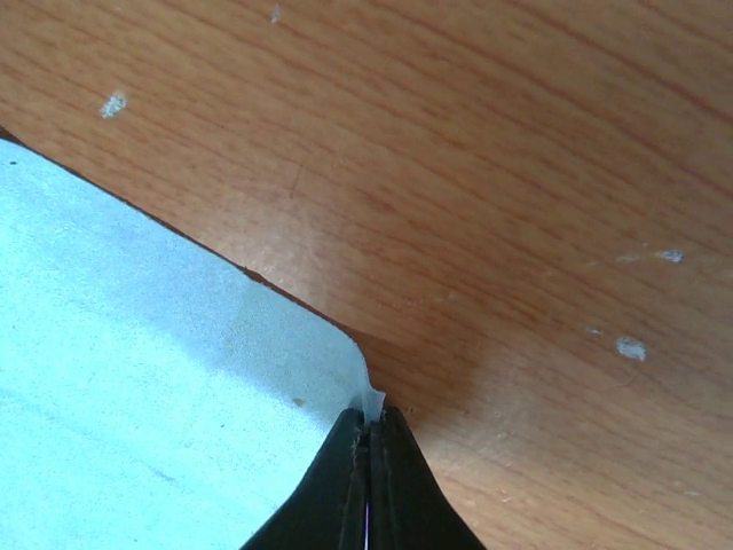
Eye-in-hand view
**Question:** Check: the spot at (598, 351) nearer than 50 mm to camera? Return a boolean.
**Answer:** false

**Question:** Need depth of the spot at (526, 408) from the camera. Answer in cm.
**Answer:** 8.9 cm

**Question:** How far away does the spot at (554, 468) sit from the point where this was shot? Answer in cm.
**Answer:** 9.3 cm

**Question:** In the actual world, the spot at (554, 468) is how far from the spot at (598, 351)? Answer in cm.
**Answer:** 2.9 cm

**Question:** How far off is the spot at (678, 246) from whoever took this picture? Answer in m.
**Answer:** 0.074 m

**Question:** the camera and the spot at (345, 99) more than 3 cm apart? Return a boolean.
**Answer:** true

